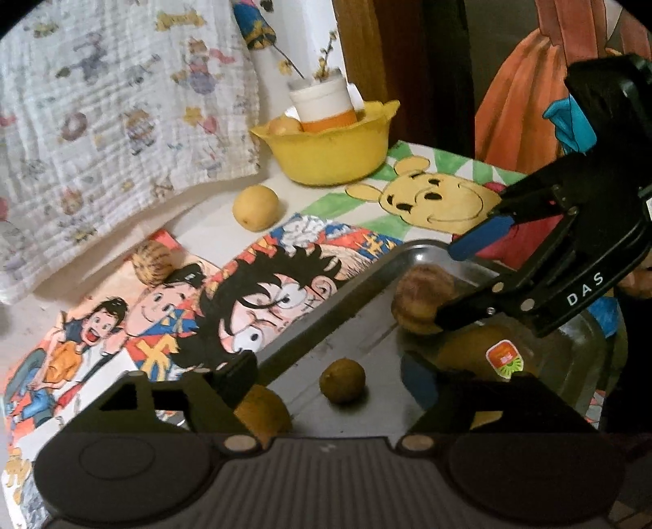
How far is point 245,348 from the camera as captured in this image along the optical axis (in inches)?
9.36

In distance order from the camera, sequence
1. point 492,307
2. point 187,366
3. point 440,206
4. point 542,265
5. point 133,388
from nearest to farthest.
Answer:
point 133,388 < point 542,265 < point 492,307 < point 187,366 < point 440,206

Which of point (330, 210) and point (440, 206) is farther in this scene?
point (330, 210)

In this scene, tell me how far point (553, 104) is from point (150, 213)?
2.402 ft

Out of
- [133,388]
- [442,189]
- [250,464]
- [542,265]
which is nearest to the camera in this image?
[250,464]

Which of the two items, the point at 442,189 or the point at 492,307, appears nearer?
the point at 492,307

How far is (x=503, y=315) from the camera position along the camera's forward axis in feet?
0.674

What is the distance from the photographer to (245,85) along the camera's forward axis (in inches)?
14.10

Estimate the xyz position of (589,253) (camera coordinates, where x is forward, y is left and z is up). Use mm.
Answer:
(101, -120, 14)

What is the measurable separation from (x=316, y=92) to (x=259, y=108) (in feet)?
0.435

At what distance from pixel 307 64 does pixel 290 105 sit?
99 mm

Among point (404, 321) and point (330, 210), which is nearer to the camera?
point (404, 321)

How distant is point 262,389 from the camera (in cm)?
16.0

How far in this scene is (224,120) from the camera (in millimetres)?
364

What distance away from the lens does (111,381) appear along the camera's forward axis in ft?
0.730

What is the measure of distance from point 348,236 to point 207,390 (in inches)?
10.06

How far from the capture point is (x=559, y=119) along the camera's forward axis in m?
0.404

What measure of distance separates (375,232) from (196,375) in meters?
0.251

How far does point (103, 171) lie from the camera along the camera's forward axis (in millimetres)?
271

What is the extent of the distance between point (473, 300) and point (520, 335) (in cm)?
7.6

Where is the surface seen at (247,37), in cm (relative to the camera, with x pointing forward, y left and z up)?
(34.5, 12.9, 38.6)

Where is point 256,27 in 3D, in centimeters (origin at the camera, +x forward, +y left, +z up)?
(34.4, 11.7, 41.0)

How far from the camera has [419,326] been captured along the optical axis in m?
0.194
